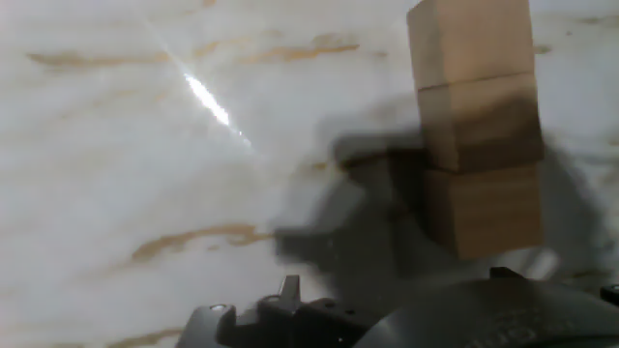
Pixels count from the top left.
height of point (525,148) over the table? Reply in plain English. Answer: It's 5.3 cm up.
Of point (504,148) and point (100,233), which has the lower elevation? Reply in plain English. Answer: Point (100,233) is lower.
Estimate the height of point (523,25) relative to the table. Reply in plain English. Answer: Its height is 5.5 cm.
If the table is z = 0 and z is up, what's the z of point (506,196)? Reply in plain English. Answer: Its height is 5.2 cm.
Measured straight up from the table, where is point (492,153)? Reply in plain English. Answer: It's 5.2 cm up.
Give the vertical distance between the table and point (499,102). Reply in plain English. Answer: It's 5.3 cm up.
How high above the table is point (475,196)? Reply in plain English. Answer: It's 5.1 cm up.
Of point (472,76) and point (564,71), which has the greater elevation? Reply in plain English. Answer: Point (472,76) is higher.
